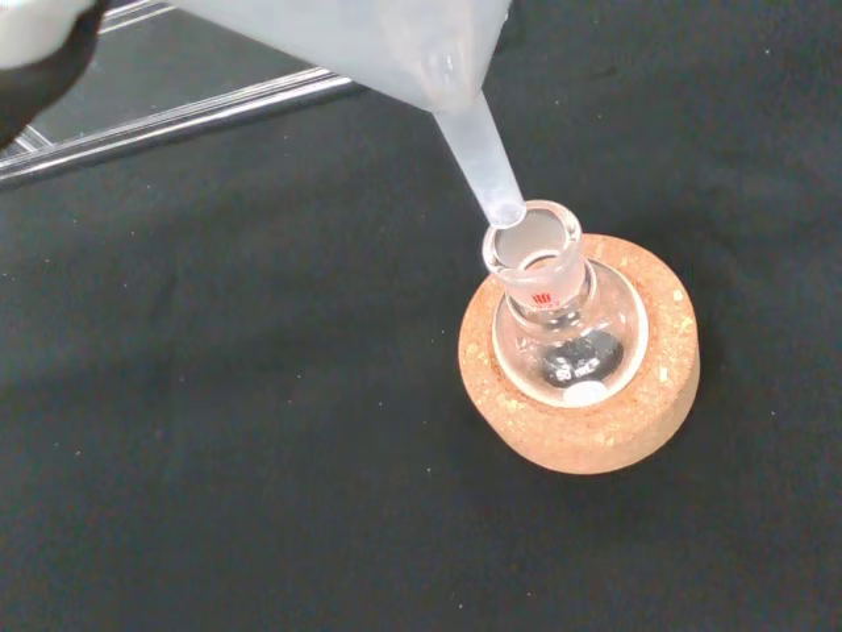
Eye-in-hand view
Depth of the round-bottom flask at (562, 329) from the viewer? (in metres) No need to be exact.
0.24 metres
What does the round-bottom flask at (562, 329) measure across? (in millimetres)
46 millimetres
